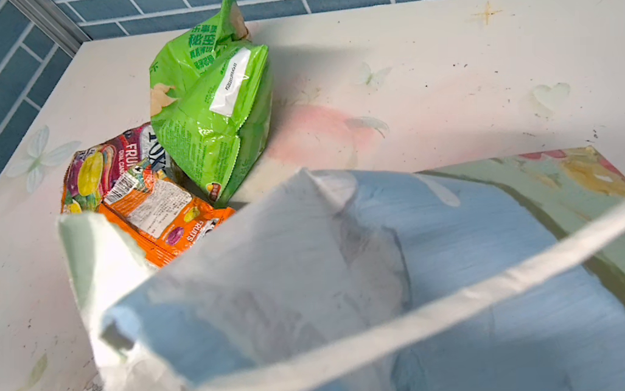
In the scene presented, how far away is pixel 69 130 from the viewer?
667mm

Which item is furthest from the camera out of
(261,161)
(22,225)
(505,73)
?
(22,225)

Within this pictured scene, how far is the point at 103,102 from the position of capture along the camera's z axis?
0.671m

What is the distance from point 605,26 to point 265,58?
34.2cm

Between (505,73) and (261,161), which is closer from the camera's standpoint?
(505,73)

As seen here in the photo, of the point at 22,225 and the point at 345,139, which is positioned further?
the point at 22,225

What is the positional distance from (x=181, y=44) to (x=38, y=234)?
0.289 meters

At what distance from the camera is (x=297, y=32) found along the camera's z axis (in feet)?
1.881

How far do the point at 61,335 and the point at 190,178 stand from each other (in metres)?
0.202

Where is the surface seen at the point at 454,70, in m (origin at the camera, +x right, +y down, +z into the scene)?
(0.157, -0.126, 0.435)

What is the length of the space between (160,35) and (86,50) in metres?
0.150

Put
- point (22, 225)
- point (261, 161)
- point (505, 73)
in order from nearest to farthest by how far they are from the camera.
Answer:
1. point (505, 73)
2. point (261, 161)
3. point (22, 225)

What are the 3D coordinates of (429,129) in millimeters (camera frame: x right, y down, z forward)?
(123, -62, 409)

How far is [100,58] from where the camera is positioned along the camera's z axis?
0.741 m

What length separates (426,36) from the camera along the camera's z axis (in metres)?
0.476

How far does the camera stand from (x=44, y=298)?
0.512 meters

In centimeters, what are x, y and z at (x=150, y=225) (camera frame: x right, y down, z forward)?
(-15.1, 2.9, 43.3)

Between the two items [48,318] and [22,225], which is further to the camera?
[22,225]

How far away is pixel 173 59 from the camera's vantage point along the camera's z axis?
493mm

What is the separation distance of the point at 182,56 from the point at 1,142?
399 mm

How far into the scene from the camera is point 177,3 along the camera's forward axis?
0.675 m

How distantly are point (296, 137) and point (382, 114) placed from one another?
0.100 m

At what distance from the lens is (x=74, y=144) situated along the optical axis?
0.645 m
